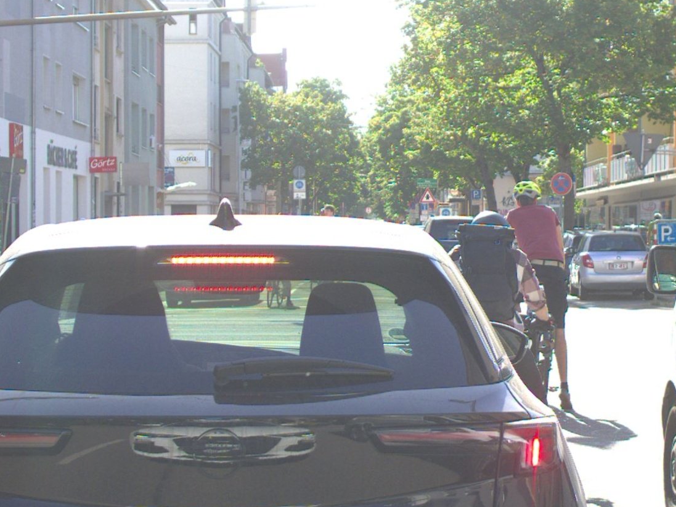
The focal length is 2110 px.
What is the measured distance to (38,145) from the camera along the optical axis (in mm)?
49144

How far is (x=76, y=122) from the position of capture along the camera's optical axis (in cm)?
5673

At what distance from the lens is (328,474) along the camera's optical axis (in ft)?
15.4

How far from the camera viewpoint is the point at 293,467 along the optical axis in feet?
15.8

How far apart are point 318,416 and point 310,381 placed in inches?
3.6

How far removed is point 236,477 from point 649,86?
50316 mm

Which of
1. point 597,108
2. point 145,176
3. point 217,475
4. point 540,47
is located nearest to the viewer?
point 217,475

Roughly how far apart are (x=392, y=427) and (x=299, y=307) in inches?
15.7

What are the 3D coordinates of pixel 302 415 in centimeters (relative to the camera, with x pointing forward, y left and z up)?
(469, 8, -36)

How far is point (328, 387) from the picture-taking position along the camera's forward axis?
472 cm

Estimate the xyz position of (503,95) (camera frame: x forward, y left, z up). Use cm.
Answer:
(5995, -469, 448)

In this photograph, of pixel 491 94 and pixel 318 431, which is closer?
pixel 318 431

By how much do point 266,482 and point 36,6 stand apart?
46.2 metres

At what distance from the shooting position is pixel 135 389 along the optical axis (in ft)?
15.5

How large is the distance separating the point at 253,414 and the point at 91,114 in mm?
54960

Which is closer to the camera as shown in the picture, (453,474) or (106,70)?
(453,474)

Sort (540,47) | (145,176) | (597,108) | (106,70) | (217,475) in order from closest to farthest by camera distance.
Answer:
(217,475) → (540,47) → (597,108) → (106,70) → (145,176)

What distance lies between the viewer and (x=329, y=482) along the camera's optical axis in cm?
465

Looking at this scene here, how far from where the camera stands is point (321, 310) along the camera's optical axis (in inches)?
196

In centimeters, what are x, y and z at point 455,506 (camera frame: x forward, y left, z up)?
(484, -27, -58)

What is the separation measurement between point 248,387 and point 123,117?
206ft

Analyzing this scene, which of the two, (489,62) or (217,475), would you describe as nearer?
(217,475)

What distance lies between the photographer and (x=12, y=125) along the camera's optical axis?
46813 millimetres
